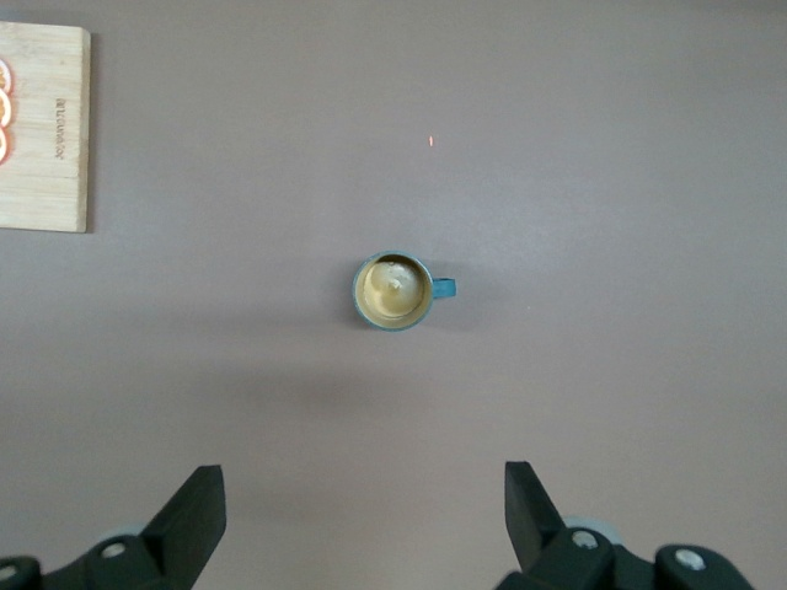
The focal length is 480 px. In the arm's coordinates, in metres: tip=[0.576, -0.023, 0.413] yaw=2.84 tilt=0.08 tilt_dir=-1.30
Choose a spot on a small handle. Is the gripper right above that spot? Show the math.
Small handle: at (444, 288)
Going straight down, the gripper lands at: (398, 333)
Error right in the image ≈ 0.054 m
Error up in the image ≈ 0.050 m
Image right, in the arm's axes = (cos(yaw), sin(yaw)) = (cos(2.84), sin(2.84)) = (-0.955, 0.297)
Image up, in the arm's axes = (-sin(yaw), cos(yaw)) = (-0.297, -0.955)
Move = error right × image right + error up × image up = 0.054 × (-0.955, 0.297) + 0.050 × (-0.297, -0.955) = (-0.066, -0.032) m
Target = tip + move = (0.576, -0.023) + (-0.066, -0.032) = (0.510, -0.055) m
Length of the move = √((-0.066)² + (-0.032)²) = 0.073 m
Lined up (within 0.02 m)? 0.073 ≥ 0.02, so no
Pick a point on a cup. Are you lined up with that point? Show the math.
Cup: at (395, 288)
Going straight down, the gripper lands at: (398, 333)
Error right in the image ≈ -0.004 m
Error up in the image ≈ 0.050 m
Image right, in the arm's axes = (cos(yaw), sin(yaw)) = (cos(2.84), sin(2.84)) = (-0.955, 0.297)
Image up, in the arm's axes = (-sin(yaw), cos(yaw)) = (-0.297, -0.955)
Move = error right × image right + error up × image up = -0.004 × (-0.955, 0.297) + 0.050 × (-0.297, -0.955) = (-0.011, -0.049) m
Target = tip + move = (0.576, -0.023) + (-0.011, -0.049) = (0.565, -0.072) m
Length of the move = √((-0.011)² + (-0.049)²) = 0.050 m
Lined up (within 0.02 m)? 0.050 ≥ 0.02, so no
